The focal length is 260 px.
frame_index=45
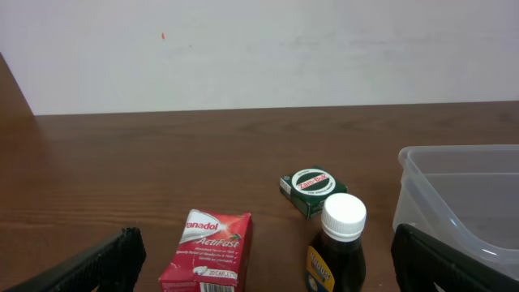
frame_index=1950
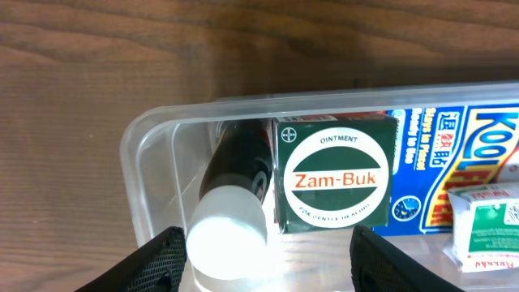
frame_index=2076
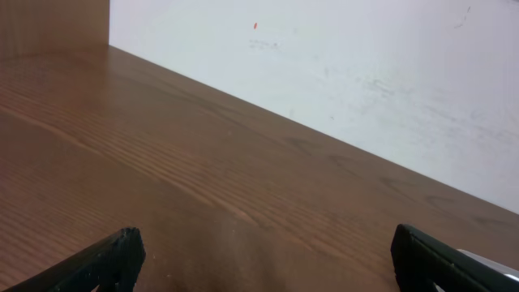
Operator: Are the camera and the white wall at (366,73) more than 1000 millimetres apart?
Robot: no
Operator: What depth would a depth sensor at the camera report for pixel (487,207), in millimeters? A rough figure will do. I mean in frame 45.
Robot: 299 millimetres
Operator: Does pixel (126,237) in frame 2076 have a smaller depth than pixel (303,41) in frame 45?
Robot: yes
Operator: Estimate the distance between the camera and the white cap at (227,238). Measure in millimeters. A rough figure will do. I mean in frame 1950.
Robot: 87 millimetres
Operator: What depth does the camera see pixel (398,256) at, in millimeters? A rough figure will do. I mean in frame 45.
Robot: 91 millimetres
